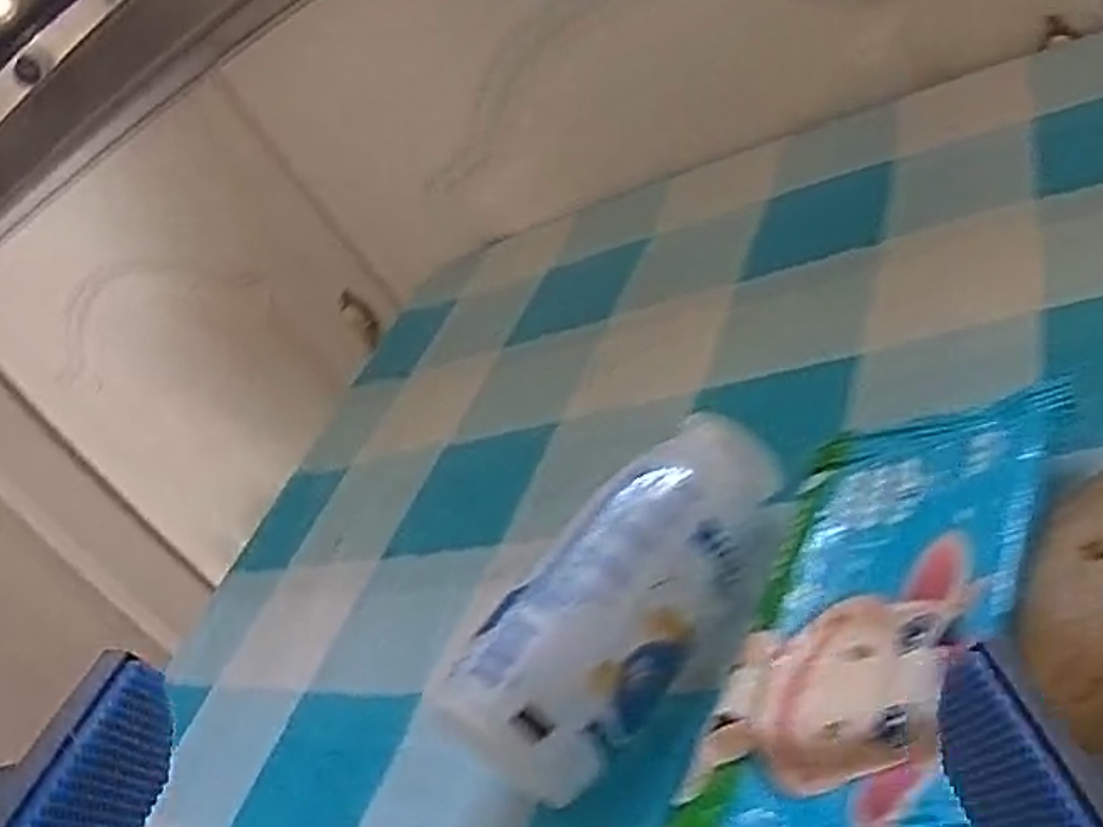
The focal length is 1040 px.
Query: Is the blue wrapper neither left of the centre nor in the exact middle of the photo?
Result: yes
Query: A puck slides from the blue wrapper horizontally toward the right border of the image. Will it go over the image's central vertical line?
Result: no
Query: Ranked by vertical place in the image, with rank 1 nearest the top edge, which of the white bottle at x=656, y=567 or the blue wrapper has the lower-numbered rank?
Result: the white bottle
